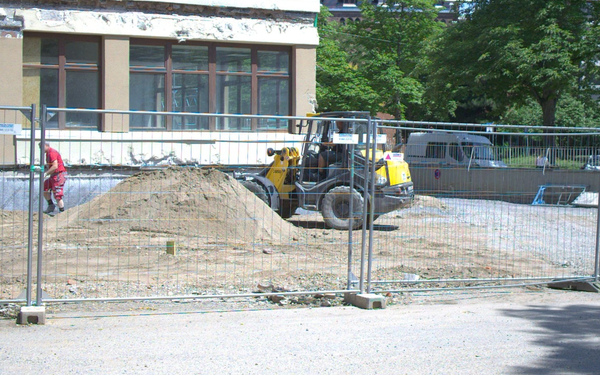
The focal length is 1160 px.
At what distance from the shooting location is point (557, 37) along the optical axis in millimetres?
41354

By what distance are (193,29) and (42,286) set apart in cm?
1967

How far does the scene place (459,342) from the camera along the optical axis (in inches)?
405

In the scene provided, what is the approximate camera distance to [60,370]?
8.81 metres

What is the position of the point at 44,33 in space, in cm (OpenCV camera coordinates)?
(-669, -399, 3047)

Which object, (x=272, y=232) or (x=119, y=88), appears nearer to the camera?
(x=272, y=232)

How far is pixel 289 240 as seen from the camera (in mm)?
21433

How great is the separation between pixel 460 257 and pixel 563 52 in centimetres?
2775

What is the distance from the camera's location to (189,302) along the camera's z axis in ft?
40.8

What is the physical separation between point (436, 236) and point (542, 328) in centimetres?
1229

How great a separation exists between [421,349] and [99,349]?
268cm

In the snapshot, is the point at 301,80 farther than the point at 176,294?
Yes

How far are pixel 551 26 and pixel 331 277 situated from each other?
2885cm

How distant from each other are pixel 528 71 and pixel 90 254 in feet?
100

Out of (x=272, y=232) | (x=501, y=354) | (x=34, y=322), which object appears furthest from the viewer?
(x=272, y=232)

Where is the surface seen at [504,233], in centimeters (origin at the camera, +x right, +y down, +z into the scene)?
(429, 95, 2435)

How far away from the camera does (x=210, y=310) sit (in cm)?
1213

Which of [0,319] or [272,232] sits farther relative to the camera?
[272,232]

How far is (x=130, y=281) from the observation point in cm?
1467

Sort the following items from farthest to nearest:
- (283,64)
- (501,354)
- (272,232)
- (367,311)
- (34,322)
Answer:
(283,64) → (272,232) → (367,311) → (34,322) → (501,354)

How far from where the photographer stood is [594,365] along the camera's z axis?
9.20 metres

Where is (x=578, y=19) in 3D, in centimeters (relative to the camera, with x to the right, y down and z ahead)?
(1140, -685, 4758)

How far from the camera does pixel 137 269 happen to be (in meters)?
16.0
